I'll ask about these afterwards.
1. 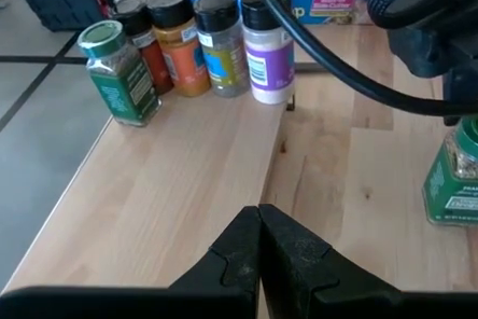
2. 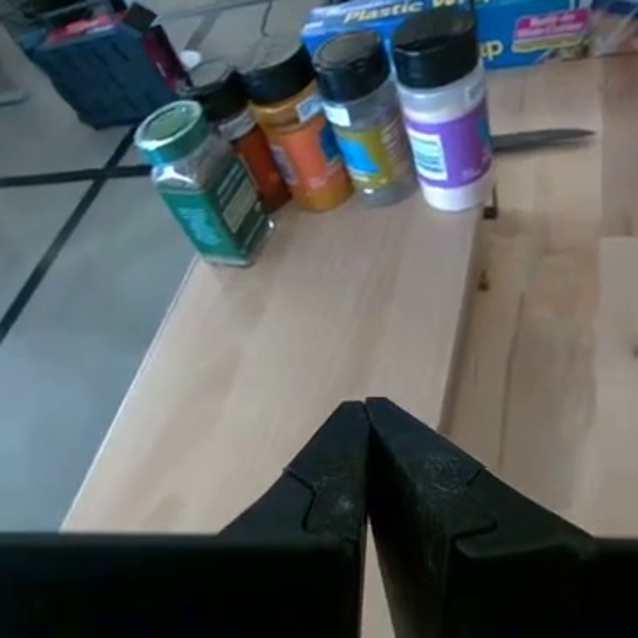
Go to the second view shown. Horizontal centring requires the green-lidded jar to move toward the right.
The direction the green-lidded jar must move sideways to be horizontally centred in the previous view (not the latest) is right.
